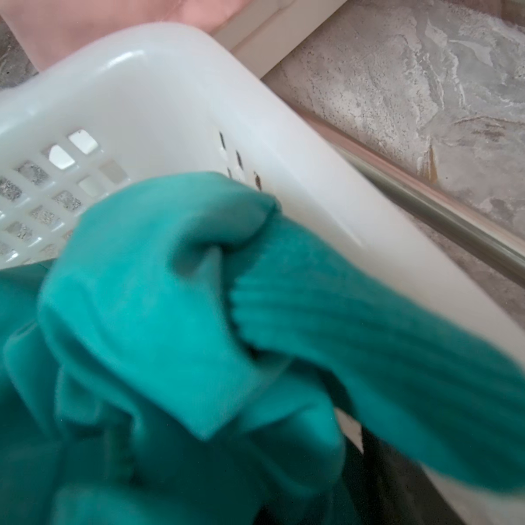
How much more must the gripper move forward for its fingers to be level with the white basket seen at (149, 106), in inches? 2.4
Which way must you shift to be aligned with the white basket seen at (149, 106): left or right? left
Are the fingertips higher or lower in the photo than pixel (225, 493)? higher
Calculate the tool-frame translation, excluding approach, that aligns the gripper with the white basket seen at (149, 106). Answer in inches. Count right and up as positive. (-2.3, 3.4)
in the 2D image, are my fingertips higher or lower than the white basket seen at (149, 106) lower
